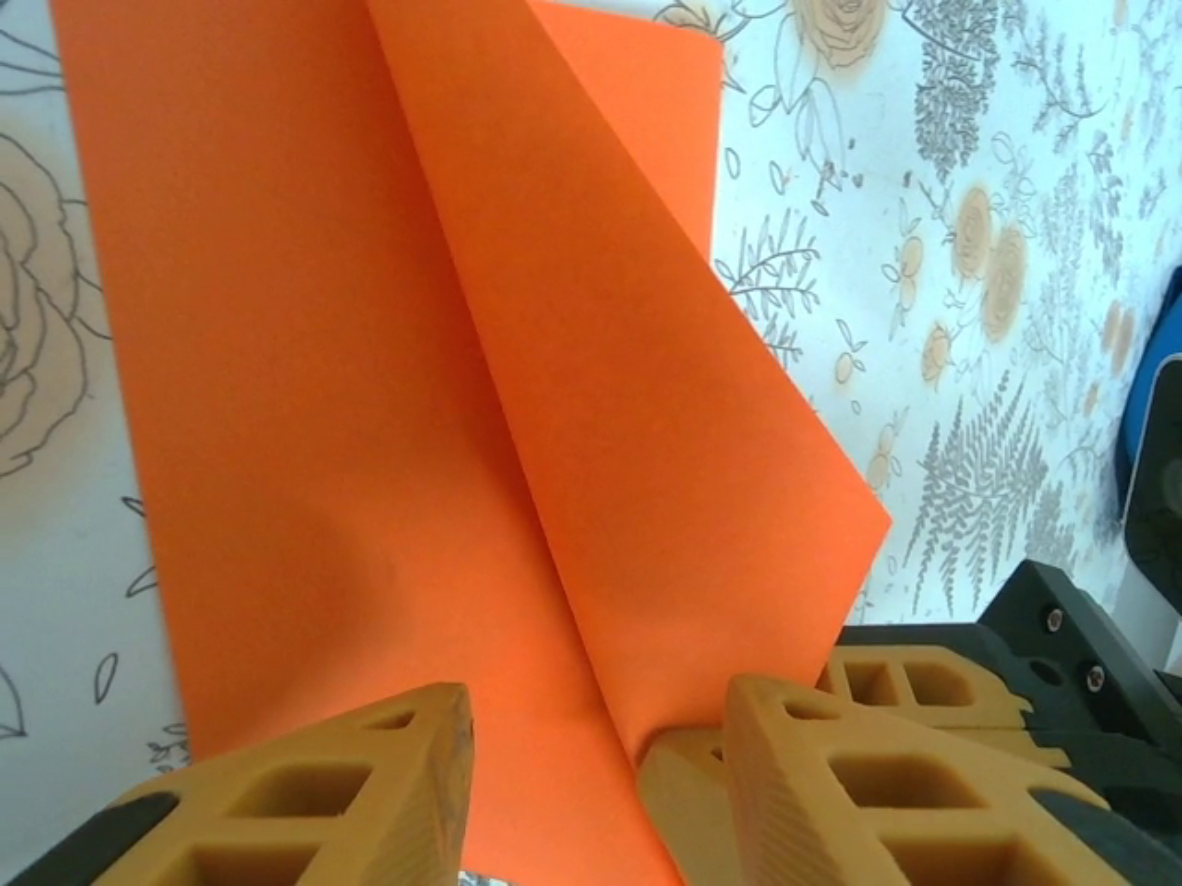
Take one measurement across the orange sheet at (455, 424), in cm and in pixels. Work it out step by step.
Real span ≈ 7.8 cm
Endpoints: (140, 482), (774, 366)
Apparent span = √((774 − 140)² + (482 − 366)²) = 645 px
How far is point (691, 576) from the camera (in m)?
0.110
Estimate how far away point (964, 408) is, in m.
0.252
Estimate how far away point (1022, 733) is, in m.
0.118
